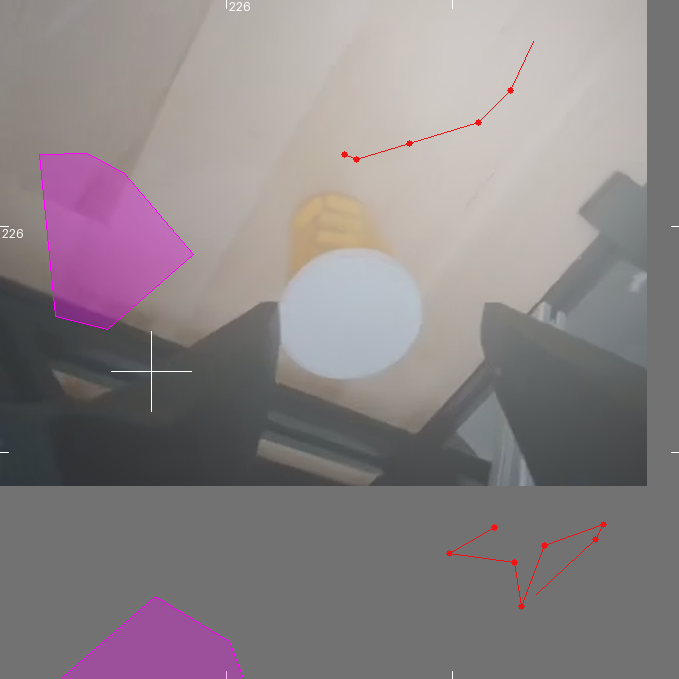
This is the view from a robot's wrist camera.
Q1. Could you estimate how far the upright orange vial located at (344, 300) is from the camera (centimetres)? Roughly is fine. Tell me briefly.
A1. Roughly 13cm from the viewpoint.

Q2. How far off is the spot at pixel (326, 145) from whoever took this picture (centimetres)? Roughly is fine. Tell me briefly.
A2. Roughly 18cm from the viewpoint.

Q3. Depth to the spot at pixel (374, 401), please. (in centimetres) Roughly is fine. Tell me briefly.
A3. 24cm, roughly.

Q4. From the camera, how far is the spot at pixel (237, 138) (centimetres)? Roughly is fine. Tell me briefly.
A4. Maybe 17cm.

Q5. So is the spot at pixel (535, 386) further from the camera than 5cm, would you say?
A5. yes

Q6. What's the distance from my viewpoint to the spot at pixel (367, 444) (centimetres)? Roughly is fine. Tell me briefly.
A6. Roughly 24cm.

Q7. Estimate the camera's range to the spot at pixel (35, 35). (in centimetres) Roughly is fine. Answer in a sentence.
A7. The camera is 15cm from the spot at pixel (35, 35).

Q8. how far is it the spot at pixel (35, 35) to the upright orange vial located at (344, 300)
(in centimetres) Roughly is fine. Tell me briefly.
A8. About 14cm.

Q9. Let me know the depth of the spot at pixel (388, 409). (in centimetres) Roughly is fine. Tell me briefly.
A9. 24cm, roughly.

